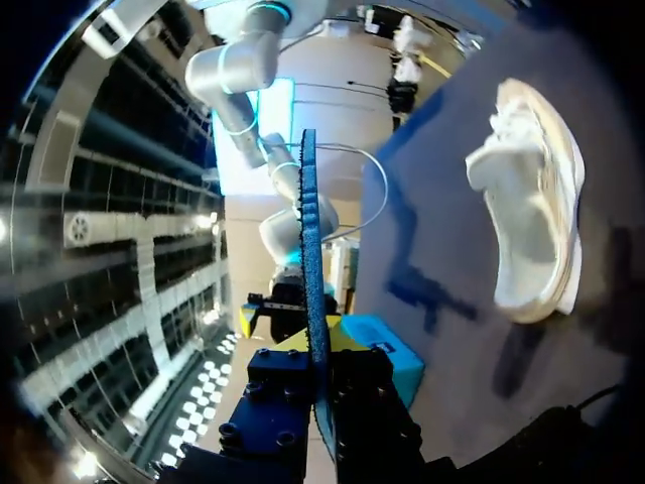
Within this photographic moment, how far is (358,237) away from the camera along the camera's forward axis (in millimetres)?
2211

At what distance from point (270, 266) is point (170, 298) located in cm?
359.7

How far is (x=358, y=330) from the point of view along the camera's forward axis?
1.972 ft

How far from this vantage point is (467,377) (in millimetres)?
252

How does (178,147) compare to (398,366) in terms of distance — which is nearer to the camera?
(398,366)

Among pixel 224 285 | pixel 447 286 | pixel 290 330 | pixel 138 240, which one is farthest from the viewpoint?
pixel 224 285

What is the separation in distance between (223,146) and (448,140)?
169.5 cm

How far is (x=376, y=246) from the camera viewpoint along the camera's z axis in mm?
807

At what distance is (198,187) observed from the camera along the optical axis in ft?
16.603

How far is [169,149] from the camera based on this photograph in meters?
3.532

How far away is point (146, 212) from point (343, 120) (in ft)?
13.619

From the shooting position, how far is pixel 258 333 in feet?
8.685

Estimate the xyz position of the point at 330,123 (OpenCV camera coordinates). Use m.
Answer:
(0.101, -1.321, 2.013)

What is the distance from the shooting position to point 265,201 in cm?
215.9

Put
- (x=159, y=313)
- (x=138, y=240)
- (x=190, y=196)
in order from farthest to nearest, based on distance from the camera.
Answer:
(x=190, y=196)
(x=159, y=313)
(x=138, y=240)

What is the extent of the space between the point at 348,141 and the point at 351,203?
678mm

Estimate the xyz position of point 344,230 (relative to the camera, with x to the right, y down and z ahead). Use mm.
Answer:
(254, -178, 2288)

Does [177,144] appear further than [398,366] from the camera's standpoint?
Yes

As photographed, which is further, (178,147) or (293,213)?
(178,147)

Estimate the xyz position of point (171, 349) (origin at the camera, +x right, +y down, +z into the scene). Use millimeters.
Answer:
(-3662, 2521, 3856)

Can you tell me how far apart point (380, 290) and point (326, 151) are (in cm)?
176.3

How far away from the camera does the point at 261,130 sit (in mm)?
1452

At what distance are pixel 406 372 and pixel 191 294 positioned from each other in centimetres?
585.2
